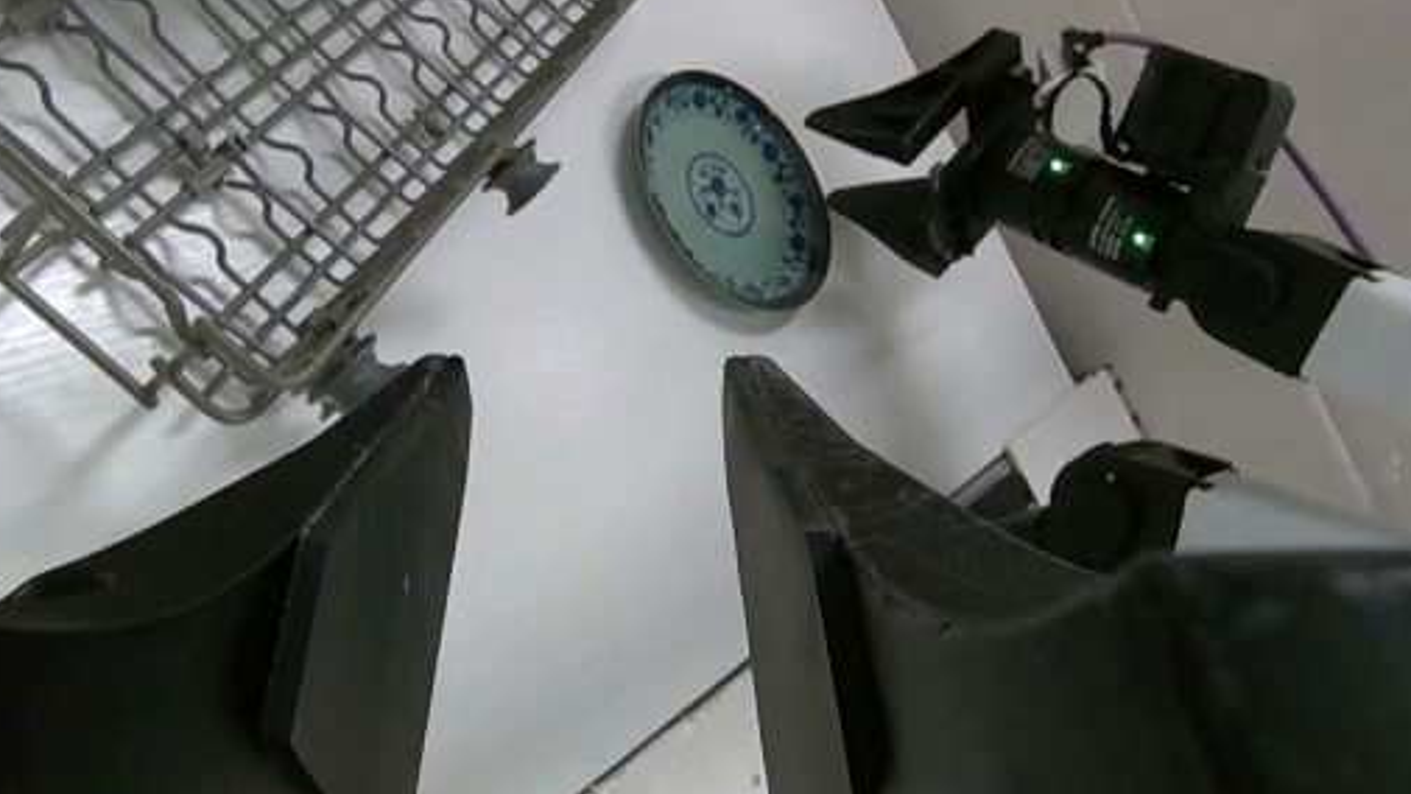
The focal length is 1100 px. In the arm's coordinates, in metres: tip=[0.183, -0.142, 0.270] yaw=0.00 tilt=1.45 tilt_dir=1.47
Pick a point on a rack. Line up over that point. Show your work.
Rack: at (194, 138)
Spot straight below the gripper: (53, 653)
Gap right in the picture ~ 0.002 m
Gap up in the picture ~ 0.187 m
Picture right, in the arm's axes = (cos(yaw), sin(yaw)) = (cos(0.00), sin(0.00)) = (1.000, 0.000)
Picture up, in the arm's axes = (-sin(yaw), cos(yaw)) = (0.000, 1.000)
Move = gap right * picture right + gap up * picture up = 0.002 * (1.000, 0.000) + 0.187 * (0.000, 1.000) = (0.002, 0.187) m
Target = tip + move = (0.183, -0.142) + (0.002, 0.187) = (0.185, 0.045) m
Length of the move = sqrt(0.002**2 + 0.187**2) = 0.187 m
Lined up to begin with (within 0.02 m)? 0.187 >= 0.02, so no
